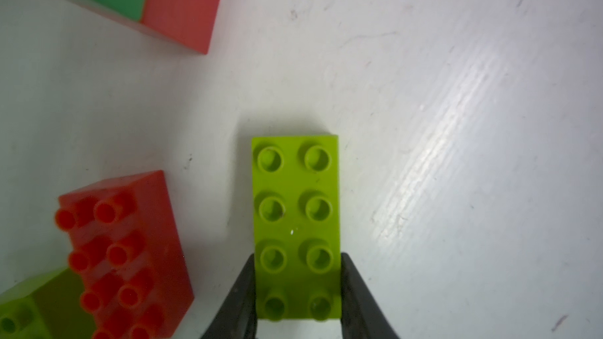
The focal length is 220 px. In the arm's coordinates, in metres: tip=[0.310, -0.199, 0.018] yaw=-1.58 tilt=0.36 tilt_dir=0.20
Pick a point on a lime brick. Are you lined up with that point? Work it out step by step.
Lime brick: pixel (296, 210)
Where the gripper would land: (301, 263)
Gap right in the image ≈ -0.001 m
Gap up in the image ≈ 0.026 m
Image right, in the arm's axes = (cos(yaw), sin(yaw)) = (cos(-1.58), sin(-1.58)) = (-0.009, -1.000)
Image up, in the arm's axes = (-sin(yaw), cos(yaw)) = (1.000, -0.009)
Move = gap right × image right + gap up × image up = -0.001 × (-0.009, -1.000) + 0.026 × (1.000, -0.009) = (0.026, 0.001) m
Target = tip + move = (0.310, -0.199) + (0.026, 0.001) = (0.336, -0.198) m
Length of the move = √(0.026² + 0.001²) = 0.026 m
Lined up (within 0.02 m)? 0.026 ≥ 0.02, so no
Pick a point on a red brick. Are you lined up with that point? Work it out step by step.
Red brick: pixel (124, 252)
Where the gripper would land: (301, 263)
Gap right in the image ≈ -0.070 m
Gap up in the image ≈ 0.008 m
Image right, in the arm's axes = (cos(yaw), sin(yaw)) = (cos(-1.58), sin(-1.58)) = (-0.009, -1.000)
Image up, in the arm's axes = (-sin(yaw), cos(yaw)) = (1.000, -0.009)
Move = gap right × image right + gap up × image up = -0.070 × (-0.009, -1.000) + 0.008 × (1.000, -0.009) = (0.009, 0.070) m
Target = tip + move = (0.310, -0.199) + (0.009, 0.070) = (0.319, -0.129) m
Length of the move = √(0.009² + 0.070²) = 0.071 m
Lined up (within 0.02 m)? 0.071 ≥ 0.02, so no
